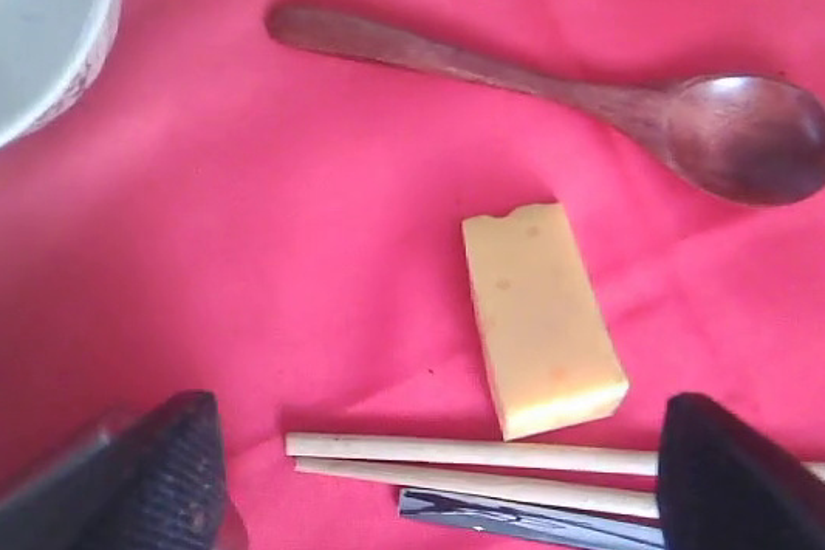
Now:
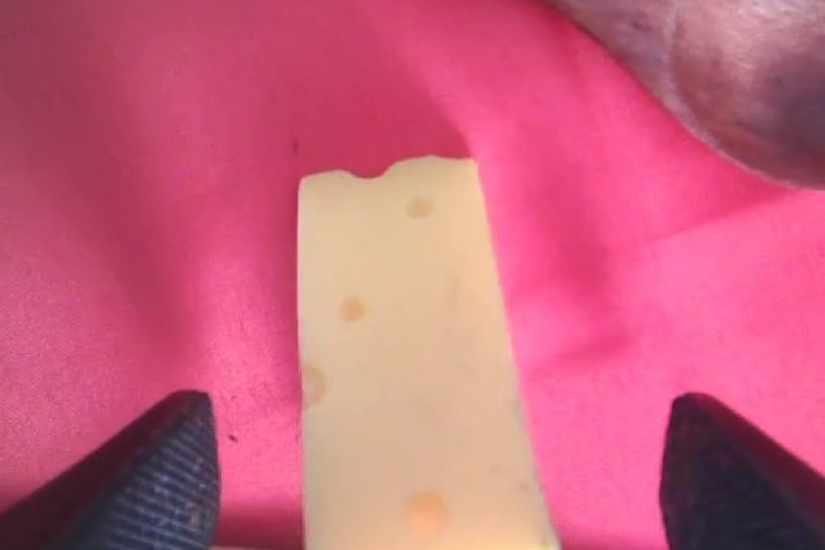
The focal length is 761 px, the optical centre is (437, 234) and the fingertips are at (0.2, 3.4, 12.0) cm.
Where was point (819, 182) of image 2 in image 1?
[760, 202]
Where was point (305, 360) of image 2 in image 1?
[481, 310]
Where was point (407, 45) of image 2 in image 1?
[517, 144]
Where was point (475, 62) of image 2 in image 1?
[557, 151]
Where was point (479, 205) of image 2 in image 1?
[567, 228]
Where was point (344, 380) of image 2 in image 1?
[504, 317]
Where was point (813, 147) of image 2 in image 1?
[756, 184]
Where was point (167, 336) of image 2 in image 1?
[391, 312]
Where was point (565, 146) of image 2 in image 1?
[613, 193]
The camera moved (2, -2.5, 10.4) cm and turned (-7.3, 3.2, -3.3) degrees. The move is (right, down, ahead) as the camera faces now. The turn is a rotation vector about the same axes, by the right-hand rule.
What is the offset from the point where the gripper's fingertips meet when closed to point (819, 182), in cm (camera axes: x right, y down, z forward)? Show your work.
Same point in image 1: (760, 202)
Lens distortion: small
With the camera's turn undone = (760, 202) rotated by (7.3, -3.2, 3.3) degrees = (718, 123)
Disparity in x = 718 - 819 = -101 px
Pixels from centre = 718 - 437 = 281 px
Depth = (focal length · move right - pixels from centre · move ahead) / disparity = (761 · 2 - 281 · 10.4) / (-101) = (1522 - 2922.4) / (-101) = -1400.4 / (-101) = 13.9 cm
Right of the camera = (x - centre x) · depth / focal length = (819 - 437) · 13.9 / 761 = 7.0 cm
Down from the camera = (y - centre y) · depth / focal length = (182 - 234) · 13.9 / 761 = -0.9 cm
From the fingertips = (right, down, depth) - fingertips = (7.0, -0.9, 13.9) - (0.2, 3.4, 12.0) = (6.8, -4.3, 1.9) cm
Between the fingers? no
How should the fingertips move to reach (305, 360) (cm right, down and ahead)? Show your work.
Same point in image 1: (481, 310)
Lens distortion: small
With the camera's turn undone = (481, 310) rotated by (7.3, -3.2, 3.3) degrees = (437, 214)
Disparity in y = 214 - 360 = -146 px
Pixels from centre = 214 - 234 = -20 px
Depth = (focal length · move down - pixels from centre · move ahead) / disparity = (761 · (-2.5) - (-20) · 10.4) / (-146) = (-1902.5 - (-208)) / (-146) = -1694.5 / (-146) = 11.6 cm
Right of the camera = (x - centre x) · depth / focal length = (305 - 437) · 11.6 / 761 = -2.0 cm
Down from the camera = (y - centre y) · depth / focal length = (360 - 234) · 11.6 / 761 = 1.9 cm
From the fingertips = (right, down, depth) - fingertips = (-2.0, 1.9, 11.6) - (0.2, 3.4, 12.0) = (-2.2, -1.5, -0.4) cm
Between the fingers? maybe
